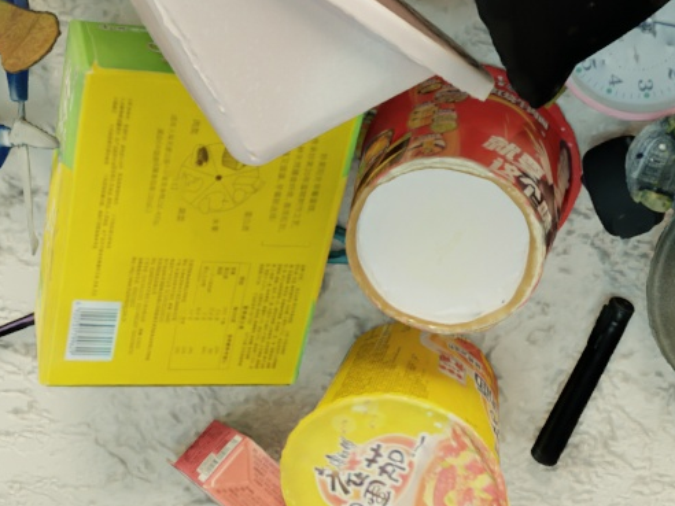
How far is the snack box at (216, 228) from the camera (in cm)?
73.0
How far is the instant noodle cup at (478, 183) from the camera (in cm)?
71.6
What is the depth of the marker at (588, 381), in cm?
81.2
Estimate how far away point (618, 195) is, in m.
0.708
